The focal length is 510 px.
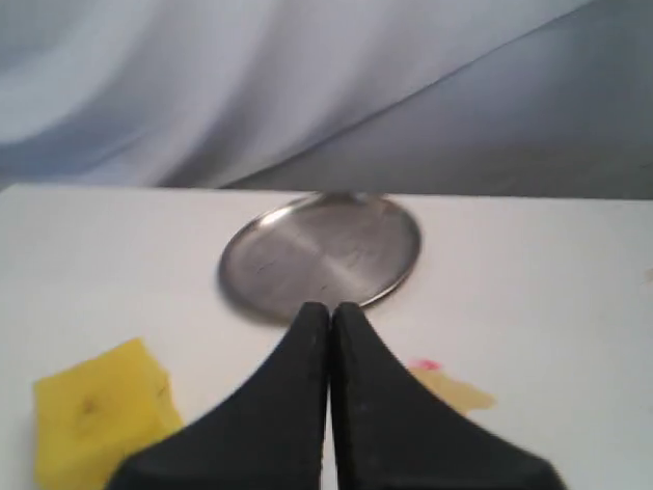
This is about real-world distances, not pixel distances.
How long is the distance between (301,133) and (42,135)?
593mm

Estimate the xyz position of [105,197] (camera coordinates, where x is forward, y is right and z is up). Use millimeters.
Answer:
(897, -388, 83)

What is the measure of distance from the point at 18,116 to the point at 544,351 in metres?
1.12

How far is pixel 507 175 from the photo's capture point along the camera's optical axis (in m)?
0.90

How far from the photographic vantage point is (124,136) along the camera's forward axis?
105.2cm

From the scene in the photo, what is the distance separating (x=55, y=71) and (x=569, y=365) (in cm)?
101.4

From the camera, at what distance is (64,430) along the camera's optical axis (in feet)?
1.40

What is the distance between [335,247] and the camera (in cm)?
64.7

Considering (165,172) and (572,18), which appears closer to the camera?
(572,18)

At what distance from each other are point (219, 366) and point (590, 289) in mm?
379

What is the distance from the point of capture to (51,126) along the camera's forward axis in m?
1.08

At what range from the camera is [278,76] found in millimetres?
884

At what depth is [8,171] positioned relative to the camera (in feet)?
3.96

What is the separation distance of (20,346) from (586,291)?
634mm

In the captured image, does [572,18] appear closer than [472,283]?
No

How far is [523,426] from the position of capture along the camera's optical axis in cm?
41.6

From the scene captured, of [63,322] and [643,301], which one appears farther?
[63,322]

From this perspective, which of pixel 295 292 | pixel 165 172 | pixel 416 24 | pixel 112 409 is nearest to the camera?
pixel 112 409

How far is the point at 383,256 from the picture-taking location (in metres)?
0.61

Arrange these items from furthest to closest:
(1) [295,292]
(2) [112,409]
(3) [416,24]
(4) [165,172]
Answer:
(4) [165,172] → (3) [416,24] → (1) [295,292] → (2) [112,409]

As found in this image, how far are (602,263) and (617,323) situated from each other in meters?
0.09

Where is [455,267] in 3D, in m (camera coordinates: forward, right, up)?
(0.579, 0.145, -0.025)

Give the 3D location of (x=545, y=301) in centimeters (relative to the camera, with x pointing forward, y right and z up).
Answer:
(51.4, 21.6, -5.6)
